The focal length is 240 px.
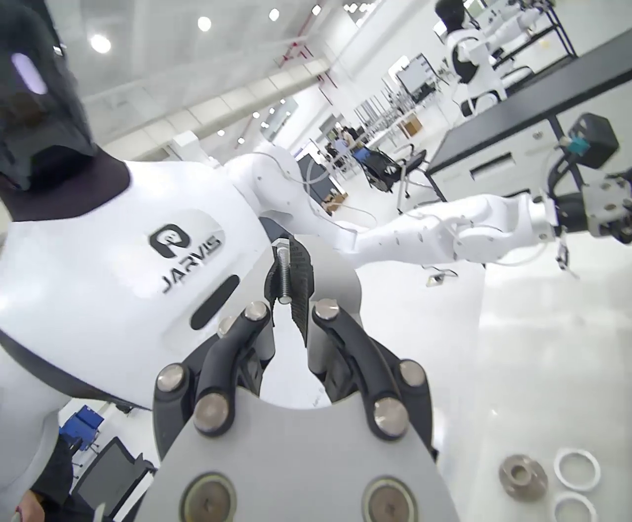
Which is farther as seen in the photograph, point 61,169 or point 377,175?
point 377,175

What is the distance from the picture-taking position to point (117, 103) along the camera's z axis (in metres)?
3.895

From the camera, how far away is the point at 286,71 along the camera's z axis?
20.946 feet

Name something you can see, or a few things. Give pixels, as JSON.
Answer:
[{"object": "bolt", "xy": [282, 272]}]

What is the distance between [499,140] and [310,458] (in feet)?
2.826

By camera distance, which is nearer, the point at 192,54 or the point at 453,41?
the point at 453,41

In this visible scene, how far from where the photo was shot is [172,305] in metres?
0.218

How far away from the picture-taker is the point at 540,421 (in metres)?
0.293

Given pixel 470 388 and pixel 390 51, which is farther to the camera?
pixel 390 51

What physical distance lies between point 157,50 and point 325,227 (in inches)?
210.06

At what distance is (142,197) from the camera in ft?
0.795

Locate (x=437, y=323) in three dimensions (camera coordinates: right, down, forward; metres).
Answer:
(0.776, 0.406, 1.340)

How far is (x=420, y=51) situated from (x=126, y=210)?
724.7 cm

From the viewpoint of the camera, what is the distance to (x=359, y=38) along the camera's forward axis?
5709 millimetres

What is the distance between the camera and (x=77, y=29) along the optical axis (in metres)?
2.675

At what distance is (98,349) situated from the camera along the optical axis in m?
0.197

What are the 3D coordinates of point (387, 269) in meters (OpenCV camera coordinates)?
(0.747, 0.144, 2.114)

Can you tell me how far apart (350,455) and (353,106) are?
7765 mm
